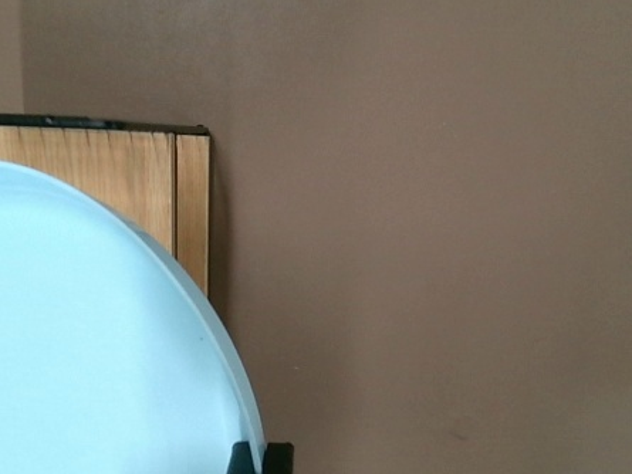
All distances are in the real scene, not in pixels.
What is the distance between point (591, 36) and point (398, 138), measured point to point? Roughly is fine.
7 in
What is the distance between point (426, 416) and point (125, 301), measured point to point? Roughly is fine.
17 in
What is the distance between point (56, 264) and point (19, 100), measured point to point? Roughly is fine.
14 in
how far away is point (19, 100) from the camera in this shot
Roughly is fine.
18 in
Compute the depth of point (398, 138) in camera coordinates. Roughly is fine.
19 in
Hey, which is nearer the camera, point (537, 463) or point (125, 301)?
point (125, 301)
Tell which is farther away: point (591, 36) or point (56, 264).
point (591, 36)
Camera distance of point (426, 416)? Roughly is fine.
21 in
